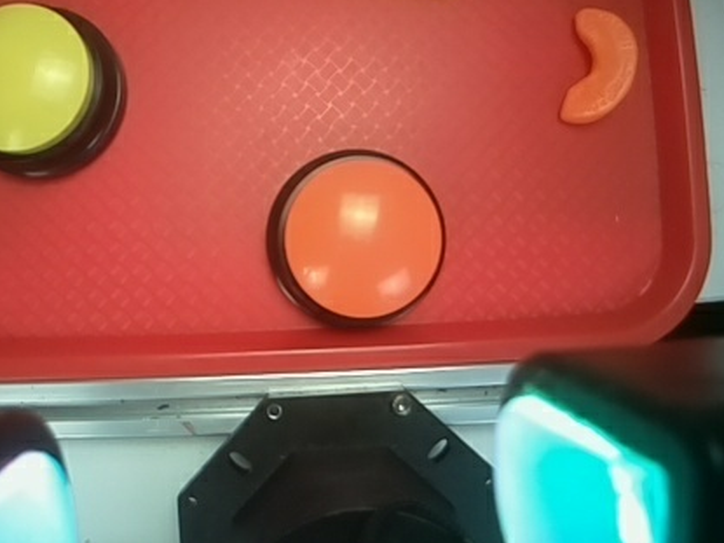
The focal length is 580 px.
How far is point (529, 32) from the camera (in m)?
0.297
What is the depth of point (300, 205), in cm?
25.7
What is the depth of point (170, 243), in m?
0.287
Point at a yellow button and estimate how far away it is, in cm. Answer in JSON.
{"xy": [23, 81], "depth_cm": 25.5}
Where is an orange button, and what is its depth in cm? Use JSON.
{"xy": [358, 236], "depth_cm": 25.5}
